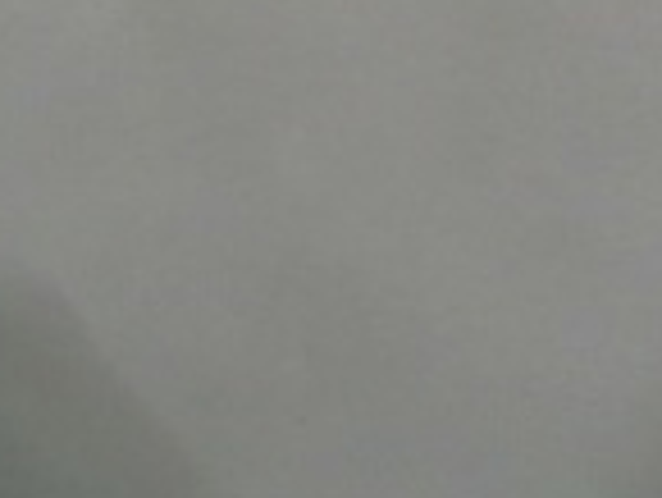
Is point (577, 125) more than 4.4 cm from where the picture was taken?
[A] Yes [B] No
[A]

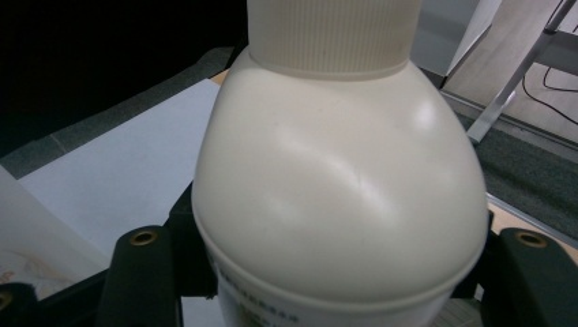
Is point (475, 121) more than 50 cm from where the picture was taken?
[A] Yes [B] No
[A]

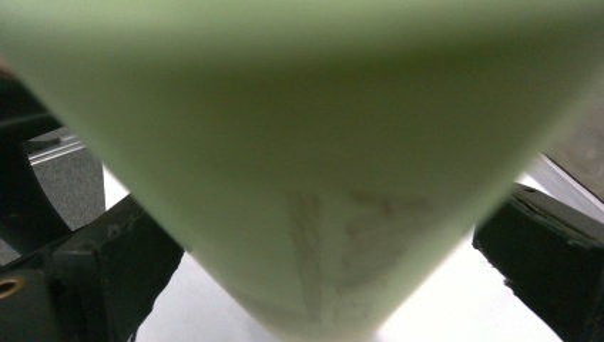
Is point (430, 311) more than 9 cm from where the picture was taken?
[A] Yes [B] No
[A]

